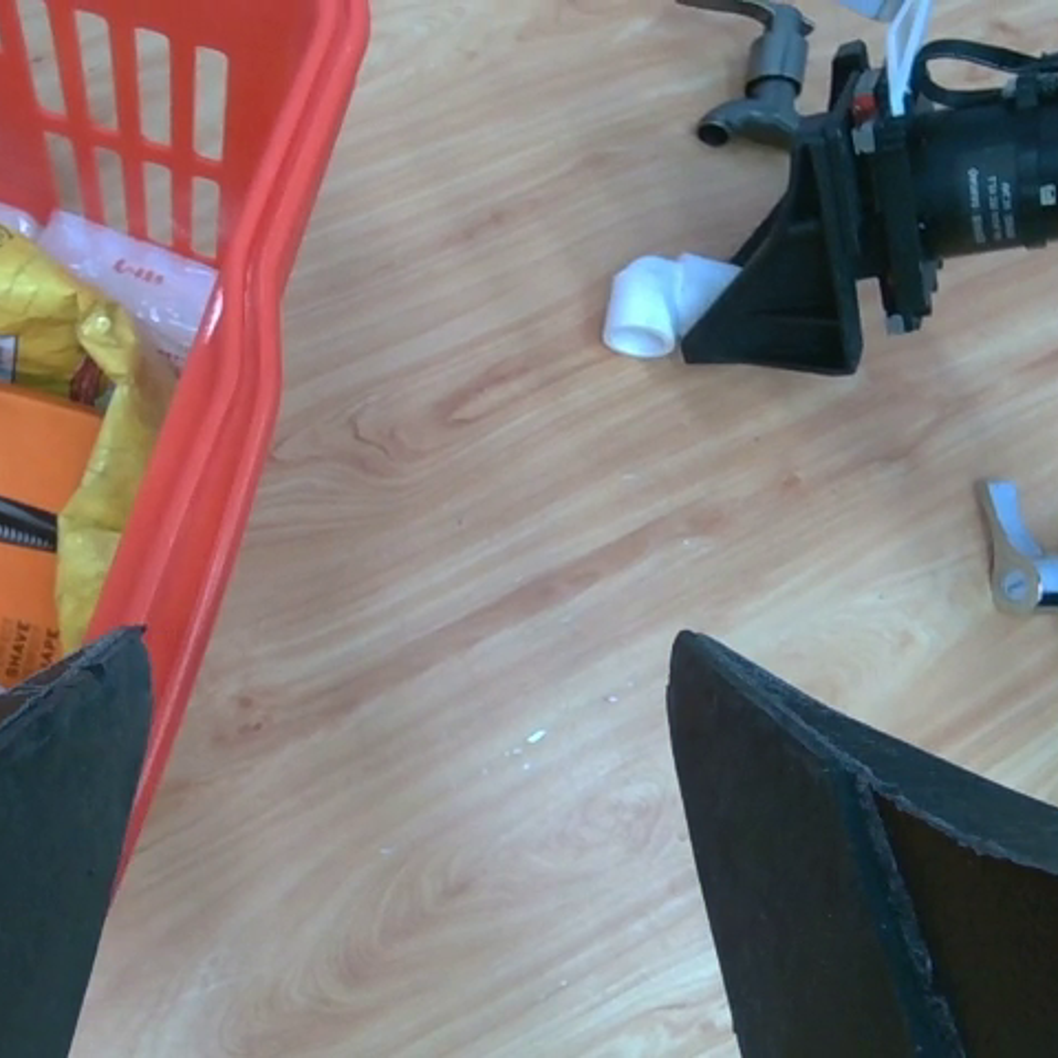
- Spin the picture half a turn in its own plane. Which side of the silver faucet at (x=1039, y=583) is the white fitting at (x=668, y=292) on then, right or left?
= right
- In a horizontally flipped copy of this image, which side of the silver faucet would the white fitting be on, right or left?
= right
- If the image is read out row by row starting from the top, is the white fitting reached after the silver faucet?
= no
